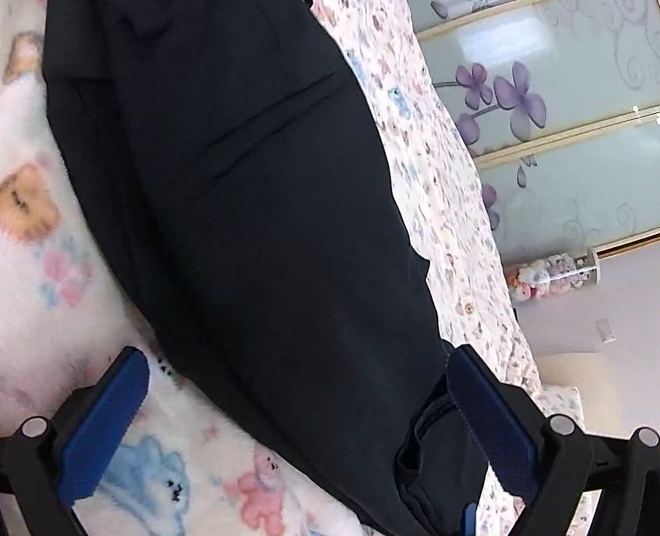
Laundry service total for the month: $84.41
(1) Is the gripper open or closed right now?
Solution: Open
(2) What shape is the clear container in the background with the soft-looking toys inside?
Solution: A cylinder
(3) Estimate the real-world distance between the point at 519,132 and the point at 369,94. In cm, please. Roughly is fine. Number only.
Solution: 194
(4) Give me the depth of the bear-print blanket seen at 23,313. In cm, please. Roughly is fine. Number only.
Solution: 7
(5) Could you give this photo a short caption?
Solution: Black garment laid across a bed
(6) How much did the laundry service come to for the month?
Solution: The laundry service came to $84.41 for the month.
